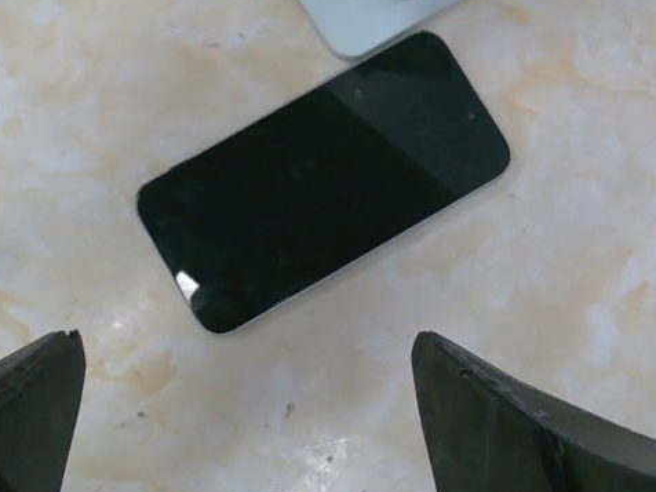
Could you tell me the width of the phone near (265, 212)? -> 6.9cm
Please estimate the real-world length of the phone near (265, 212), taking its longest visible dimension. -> 14.5cm
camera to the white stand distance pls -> 25.0cm
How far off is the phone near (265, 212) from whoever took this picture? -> 24.3cm
